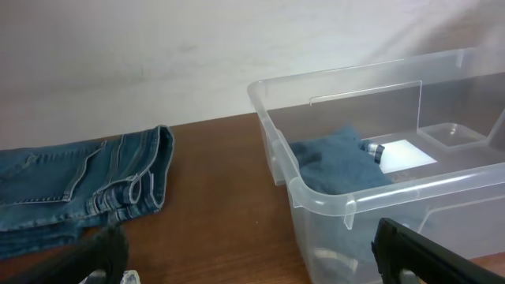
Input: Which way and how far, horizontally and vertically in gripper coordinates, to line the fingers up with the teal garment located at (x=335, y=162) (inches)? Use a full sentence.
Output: It's 4.1 in right and 3.6 in down in the gripper's frame.
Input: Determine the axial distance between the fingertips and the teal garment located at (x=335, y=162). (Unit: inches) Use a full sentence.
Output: The axial distance from the jaws to the teal garment located at (x=335, y=162) is 8.2 in.
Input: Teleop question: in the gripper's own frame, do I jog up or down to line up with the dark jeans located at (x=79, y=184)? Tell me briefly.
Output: It's down in the gripper's frame.
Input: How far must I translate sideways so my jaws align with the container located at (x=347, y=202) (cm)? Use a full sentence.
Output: The left/right gap between the gripper fingers and the container located at (x=347, y=202) measures 5.0 cm right.
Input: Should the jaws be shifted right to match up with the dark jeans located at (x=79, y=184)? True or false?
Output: False.
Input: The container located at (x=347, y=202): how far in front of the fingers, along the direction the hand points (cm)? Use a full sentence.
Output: The gripper's remaining advance to be level with the container located at (x=347, y=202) is 3.6 cm.
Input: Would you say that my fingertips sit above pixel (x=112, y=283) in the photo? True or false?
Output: True.
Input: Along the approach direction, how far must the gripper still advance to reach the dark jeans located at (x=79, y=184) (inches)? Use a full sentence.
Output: In the gripper's forward direction, the gap from the tips to the dark jeans located at (x=79, y=184) measures 9.2 in.
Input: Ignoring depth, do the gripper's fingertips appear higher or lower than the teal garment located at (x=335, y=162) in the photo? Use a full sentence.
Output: The gripper's fingertips are lower in the photo.
